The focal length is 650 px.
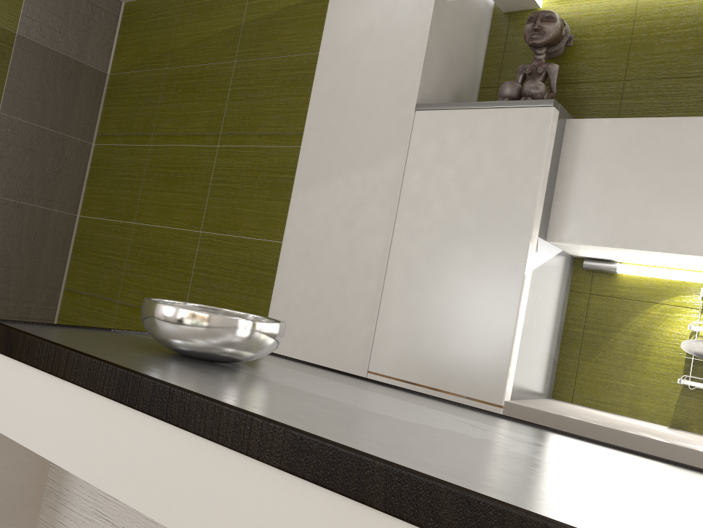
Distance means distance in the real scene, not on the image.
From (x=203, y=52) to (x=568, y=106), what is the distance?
1.78 meters

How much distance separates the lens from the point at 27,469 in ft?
4.72

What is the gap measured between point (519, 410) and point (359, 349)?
647 millimetres

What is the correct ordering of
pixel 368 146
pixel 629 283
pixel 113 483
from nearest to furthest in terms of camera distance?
pixel 113 483 < pixel 629 283 < pixel 368 146

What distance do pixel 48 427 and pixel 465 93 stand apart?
214cm

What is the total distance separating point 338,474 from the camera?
774mm

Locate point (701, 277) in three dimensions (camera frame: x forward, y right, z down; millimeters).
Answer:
(2175, 1185, 44)

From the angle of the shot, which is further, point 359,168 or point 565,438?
point 359,168

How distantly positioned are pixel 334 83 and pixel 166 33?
127 centimetres

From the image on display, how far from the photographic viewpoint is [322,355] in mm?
2509

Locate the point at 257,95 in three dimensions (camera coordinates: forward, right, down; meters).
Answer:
(2.95, -0.43, -0.77)

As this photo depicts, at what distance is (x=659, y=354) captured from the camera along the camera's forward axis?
225 centimetres

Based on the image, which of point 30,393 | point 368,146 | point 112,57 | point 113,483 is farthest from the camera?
point 112,57

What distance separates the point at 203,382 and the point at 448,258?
4.37 feet

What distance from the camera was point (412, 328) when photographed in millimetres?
2298

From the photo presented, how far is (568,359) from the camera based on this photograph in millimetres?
2426

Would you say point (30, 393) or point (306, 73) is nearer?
point (30, 393)

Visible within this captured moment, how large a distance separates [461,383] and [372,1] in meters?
1.57

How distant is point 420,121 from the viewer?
2.42 metres

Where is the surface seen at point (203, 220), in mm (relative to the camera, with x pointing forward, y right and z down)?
(3036, -696, -205)

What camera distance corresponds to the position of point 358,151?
101 inches

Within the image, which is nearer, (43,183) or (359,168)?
(359,168)

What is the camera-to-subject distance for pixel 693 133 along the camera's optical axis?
1.98 meters
